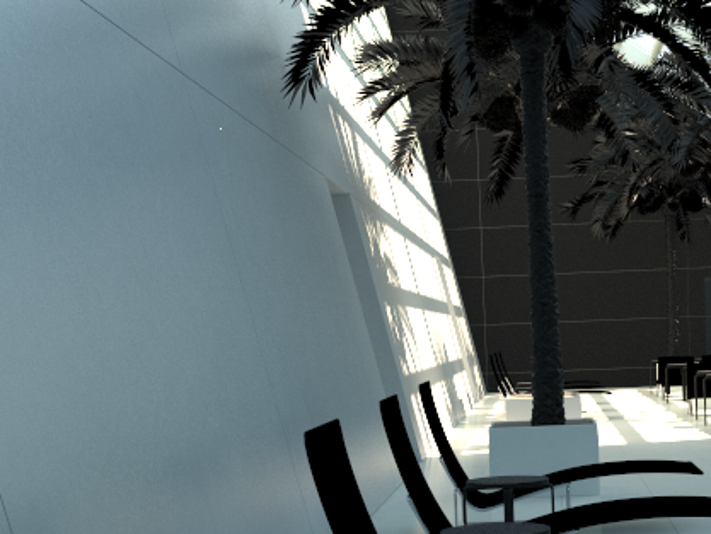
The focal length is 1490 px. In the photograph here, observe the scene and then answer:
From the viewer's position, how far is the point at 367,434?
45.0 feet

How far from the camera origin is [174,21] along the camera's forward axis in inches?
402

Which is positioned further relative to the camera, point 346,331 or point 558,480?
point 346,331

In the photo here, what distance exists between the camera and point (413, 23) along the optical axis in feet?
128

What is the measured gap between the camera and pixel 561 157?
3851cm

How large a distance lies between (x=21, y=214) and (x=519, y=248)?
109 ft

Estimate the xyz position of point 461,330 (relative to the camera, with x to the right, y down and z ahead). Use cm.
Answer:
(242, 144, 3435)

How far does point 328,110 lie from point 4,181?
41.5 ft

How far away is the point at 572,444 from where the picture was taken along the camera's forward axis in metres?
13.3

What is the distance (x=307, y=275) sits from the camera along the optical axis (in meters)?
12.8

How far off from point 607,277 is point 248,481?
30737mm

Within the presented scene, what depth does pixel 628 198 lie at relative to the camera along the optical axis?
27997mm

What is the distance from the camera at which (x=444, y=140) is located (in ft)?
69.6

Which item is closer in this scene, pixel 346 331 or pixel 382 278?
pixel 346 331

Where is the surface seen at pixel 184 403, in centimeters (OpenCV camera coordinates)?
(-84, 68, 747)

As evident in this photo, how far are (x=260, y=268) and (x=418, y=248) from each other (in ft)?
55.6

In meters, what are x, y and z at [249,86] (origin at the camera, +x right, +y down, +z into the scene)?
(-0.83, -1.43, 12.66)

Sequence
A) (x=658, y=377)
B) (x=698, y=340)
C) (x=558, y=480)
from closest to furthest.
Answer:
(x=558, y=480)
(x=658, y=377)
(x=698, y=340)

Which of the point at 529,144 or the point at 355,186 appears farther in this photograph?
the point at 355,186

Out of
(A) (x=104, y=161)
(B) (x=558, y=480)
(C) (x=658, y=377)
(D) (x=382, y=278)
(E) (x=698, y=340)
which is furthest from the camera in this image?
(E) (x=698, y=340)

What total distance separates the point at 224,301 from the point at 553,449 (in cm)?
510

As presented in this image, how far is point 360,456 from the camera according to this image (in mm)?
12866

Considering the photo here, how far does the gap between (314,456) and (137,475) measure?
39.7 inches
